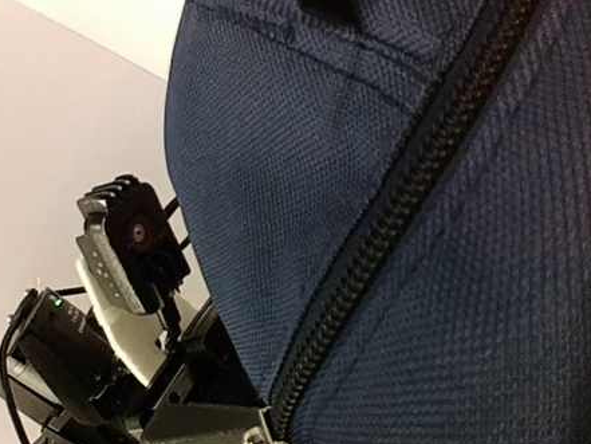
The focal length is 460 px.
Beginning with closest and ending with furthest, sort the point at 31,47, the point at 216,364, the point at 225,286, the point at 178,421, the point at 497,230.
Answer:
the point at 497,230, the point at 225,286, the point at 178,421, the point at 216,364, the point at 31,47

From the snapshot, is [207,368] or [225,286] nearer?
[225,286]

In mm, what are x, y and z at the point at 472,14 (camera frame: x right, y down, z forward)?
(28, -33, 65)

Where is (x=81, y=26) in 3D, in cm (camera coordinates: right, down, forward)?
(-33.3, -31.5, 63.3)

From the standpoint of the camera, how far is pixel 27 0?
595 millimetres

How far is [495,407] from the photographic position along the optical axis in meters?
0.060

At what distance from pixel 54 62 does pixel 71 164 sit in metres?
0.174

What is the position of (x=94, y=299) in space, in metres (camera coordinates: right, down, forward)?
(-0.084, 0.032, 0.180)

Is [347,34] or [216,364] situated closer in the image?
[347,34]

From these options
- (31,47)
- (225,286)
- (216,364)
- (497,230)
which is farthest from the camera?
(31,47)

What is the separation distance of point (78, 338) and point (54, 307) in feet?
0.071

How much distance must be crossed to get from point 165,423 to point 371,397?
0.364 ft

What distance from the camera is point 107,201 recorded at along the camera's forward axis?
16.9 centimetres

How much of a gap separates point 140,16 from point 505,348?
2.163ft

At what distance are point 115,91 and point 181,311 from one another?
22.48 inches

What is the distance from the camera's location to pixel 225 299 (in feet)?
0.372

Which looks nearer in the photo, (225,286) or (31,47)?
(225,286)

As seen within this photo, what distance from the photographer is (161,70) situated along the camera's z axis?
69.5 centimetres

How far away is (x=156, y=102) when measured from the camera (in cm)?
70.2

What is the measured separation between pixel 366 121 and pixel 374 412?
0.162ft

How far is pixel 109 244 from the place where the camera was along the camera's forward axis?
166mm

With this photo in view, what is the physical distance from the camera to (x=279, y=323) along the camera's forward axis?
96 millimetres

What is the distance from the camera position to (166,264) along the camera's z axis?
194 mm
